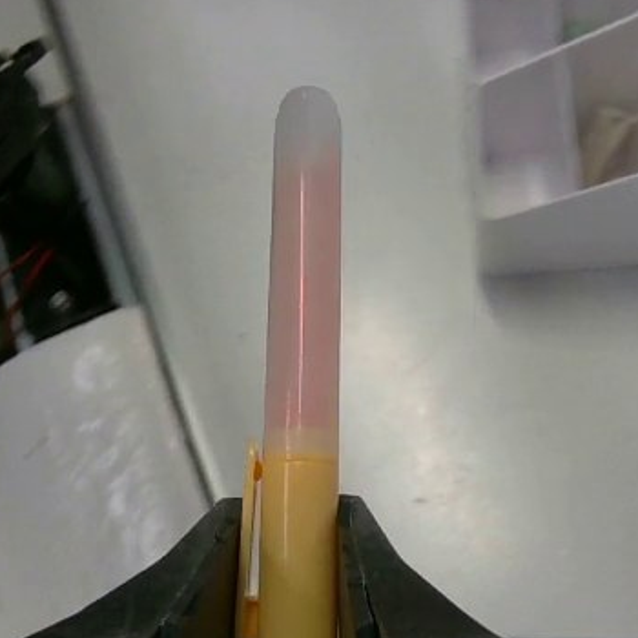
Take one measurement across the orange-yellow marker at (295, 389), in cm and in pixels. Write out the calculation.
Actual size ≈ 1.3 cm
Opposite edges: (266, 389), (337, 390)
Size in pixels = √((337 − 266)² + (390 − 389)²) = 71 px
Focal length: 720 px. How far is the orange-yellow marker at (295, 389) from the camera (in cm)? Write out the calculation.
Depth = focal length × actual size / size in pixels = 720 × 1.3 / 71 = 13.2 cm
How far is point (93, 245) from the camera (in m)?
0.515
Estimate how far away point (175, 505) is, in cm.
44.5
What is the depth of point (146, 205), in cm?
52.9
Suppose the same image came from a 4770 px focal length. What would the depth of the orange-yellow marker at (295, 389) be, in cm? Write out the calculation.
Depth = focal length × actual size / size in pixels = 4770 × 1.3 / 71 = 87.3 cm
